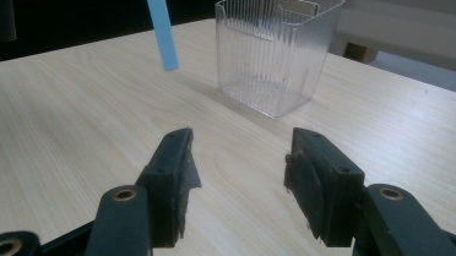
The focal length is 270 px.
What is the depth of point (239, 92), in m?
0.322
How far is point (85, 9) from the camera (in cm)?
56.4
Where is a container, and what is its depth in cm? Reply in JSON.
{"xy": [280, 16], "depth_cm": 33.6}
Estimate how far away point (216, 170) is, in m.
0.235
